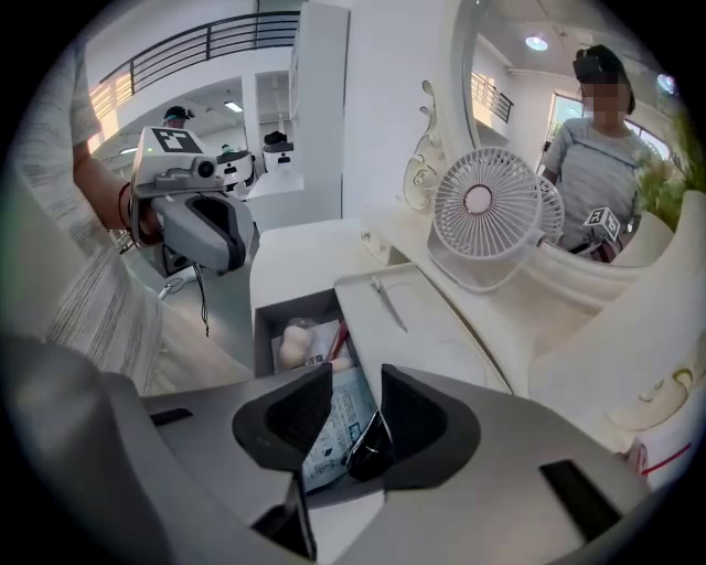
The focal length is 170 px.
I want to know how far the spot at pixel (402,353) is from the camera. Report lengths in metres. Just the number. 0.172
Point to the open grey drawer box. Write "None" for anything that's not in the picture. (265,332)
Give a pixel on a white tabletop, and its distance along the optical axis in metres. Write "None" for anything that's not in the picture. (462,352), 0.170 metres
